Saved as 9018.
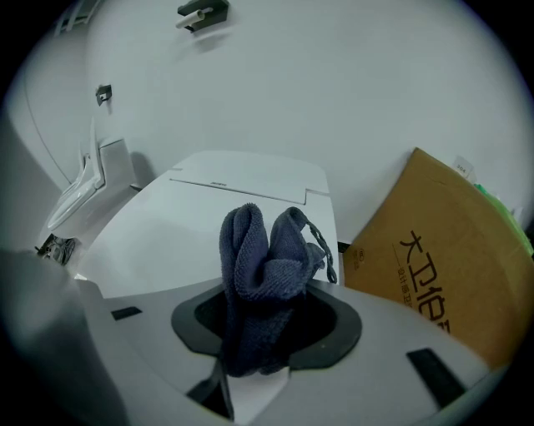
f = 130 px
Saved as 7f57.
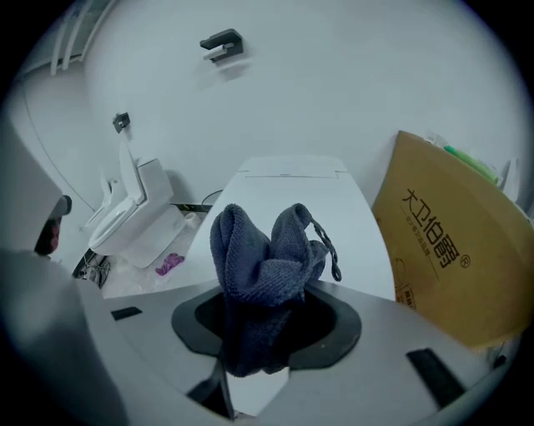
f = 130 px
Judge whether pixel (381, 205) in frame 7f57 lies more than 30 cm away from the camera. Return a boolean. True
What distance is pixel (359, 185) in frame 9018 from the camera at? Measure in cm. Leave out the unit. 42.5
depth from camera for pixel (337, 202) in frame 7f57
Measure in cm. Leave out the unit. 27.3
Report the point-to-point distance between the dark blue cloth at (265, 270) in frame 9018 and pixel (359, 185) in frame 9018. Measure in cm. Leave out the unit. 52.6
